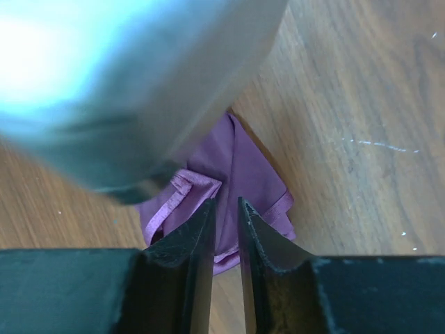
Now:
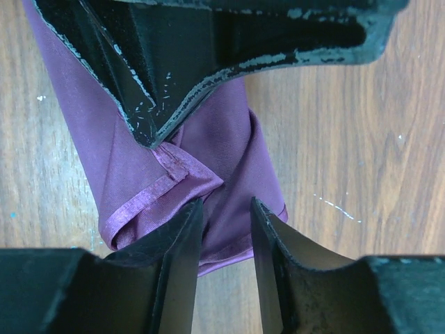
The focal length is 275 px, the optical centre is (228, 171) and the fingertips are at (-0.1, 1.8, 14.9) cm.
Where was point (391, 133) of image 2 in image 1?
[419, 37]
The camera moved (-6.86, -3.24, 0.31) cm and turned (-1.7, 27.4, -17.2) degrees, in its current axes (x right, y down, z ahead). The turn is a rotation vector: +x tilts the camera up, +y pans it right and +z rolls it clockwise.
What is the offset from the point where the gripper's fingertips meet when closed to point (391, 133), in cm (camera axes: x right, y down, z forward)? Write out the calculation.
Same point in image 1: (419, 37)
Lens distortion: small
With the camera's turn undone = (419, 37) rotated by (1.7, -27.4, 17.2) degrees = (291, 88)
Parallax in x = 291 − 391 = -100 px
Pixels from centre = 291 − 228 = 63 px
Depth = (focal length × move right − pixels from centre × move ahead) / parallax = (275 × (-6.86) − 63 × 0.31) / (-100) = (-1886.5 − 19.53) / (-100) = -1906.03 / (-100) = 19.1 cm
Right of the camera ≈ 11.5 cm
Down from the camera ≈ -2.7 cm
From the fingertips = (right, down, depth) − fingertips = (11.5, -2.7, 19.1) − (-0.1, 1.8, 14.9) = (11.6, -4.5, 4.2) cm
Between the fingers? no
